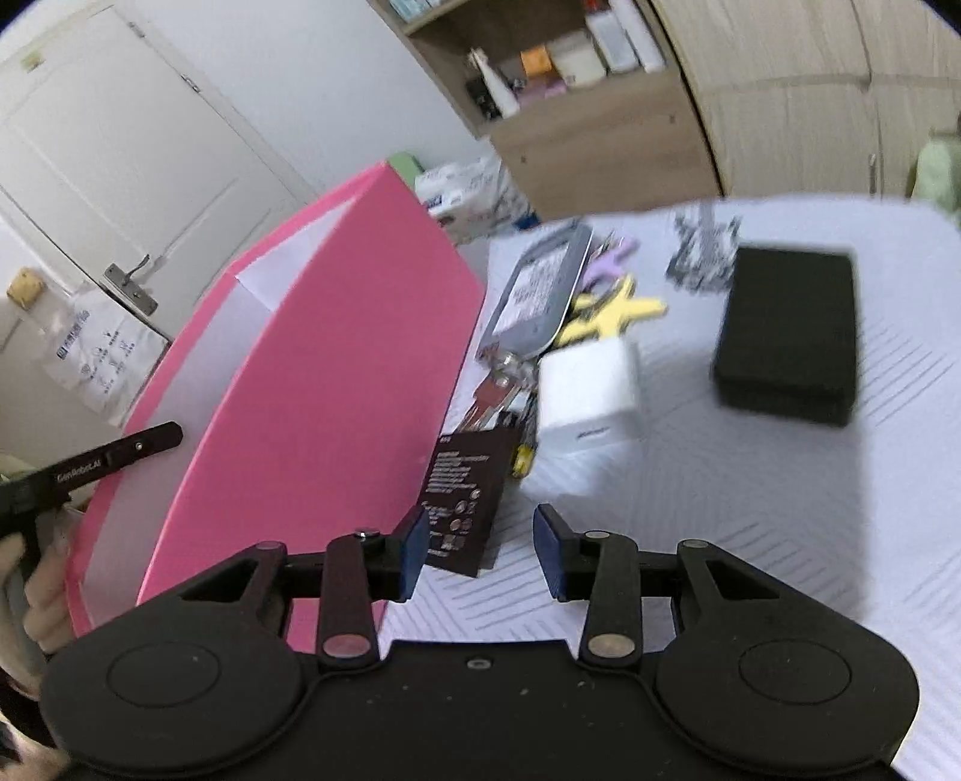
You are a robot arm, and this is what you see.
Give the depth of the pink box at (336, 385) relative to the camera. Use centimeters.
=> ~18.3 centimeters
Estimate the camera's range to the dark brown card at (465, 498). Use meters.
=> ~0.190 meters
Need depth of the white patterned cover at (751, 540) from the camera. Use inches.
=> ~5.0 inches
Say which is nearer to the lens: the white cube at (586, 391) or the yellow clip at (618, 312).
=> the white cube
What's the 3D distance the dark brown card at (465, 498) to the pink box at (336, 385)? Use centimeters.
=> ~7.3 centimeters
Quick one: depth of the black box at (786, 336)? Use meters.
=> ~0.138 meters
